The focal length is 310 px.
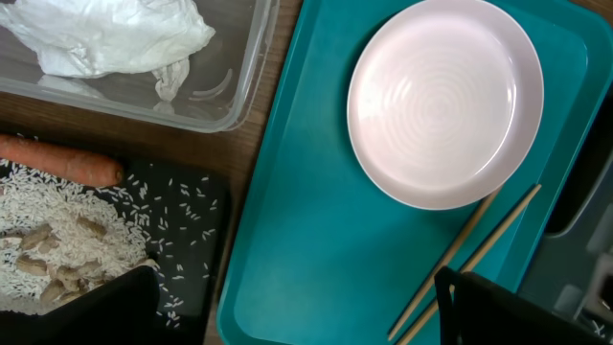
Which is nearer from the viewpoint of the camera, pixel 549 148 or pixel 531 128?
pixel 531 128

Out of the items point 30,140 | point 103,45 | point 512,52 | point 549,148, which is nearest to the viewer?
point 103,45

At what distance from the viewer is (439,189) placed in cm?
30.6

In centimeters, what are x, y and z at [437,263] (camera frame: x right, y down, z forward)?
(13.7, 9.5, 32.9)

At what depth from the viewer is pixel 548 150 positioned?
319mm

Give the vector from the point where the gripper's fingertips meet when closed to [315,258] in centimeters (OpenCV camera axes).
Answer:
(0.9, 5.1, 21.7)

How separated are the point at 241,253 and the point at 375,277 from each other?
0.462 ft

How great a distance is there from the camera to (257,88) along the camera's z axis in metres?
0.273

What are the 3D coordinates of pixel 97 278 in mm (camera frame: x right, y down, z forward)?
(-189, 94, 277)

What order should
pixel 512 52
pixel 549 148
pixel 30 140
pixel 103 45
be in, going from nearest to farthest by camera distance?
pixel 103 45 → pixel 30 140 → pixel 512 52 → pixel 549 148

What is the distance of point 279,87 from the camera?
263 millimetres

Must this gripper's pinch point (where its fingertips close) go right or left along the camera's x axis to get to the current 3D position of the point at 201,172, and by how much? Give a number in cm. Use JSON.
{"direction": "left", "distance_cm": 9.5}

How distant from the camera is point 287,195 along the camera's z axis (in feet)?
0.970

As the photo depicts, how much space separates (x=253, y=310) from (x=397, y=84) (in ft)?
0.856

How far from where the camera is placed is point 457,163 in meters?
0.306

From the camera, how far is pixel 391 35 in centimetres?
26.9

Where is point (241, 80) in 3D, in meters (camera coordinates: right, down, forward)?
(-0.055, -0.078, 0.259)

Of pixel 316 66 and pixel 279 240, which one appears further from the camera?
pixel 279 240

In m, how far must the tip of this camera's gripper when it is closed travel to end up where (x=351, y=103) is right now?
0.207

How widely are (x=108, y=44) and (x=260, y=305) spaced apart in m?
0.263

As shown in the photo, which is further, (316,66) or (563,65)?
(563,65)

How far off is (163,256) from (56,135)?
0.454ft

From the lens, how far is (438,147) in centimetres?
30.0

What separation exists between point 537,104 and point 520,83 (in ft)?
0.083

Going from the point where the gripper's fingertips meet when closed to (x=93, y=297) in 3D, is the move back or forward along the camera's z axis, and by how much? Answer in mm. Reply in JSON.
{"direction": "back", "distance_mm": 24}

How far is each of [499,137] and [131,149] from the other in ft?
1.134

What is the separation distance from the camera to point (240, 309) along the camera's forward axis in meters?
0.314
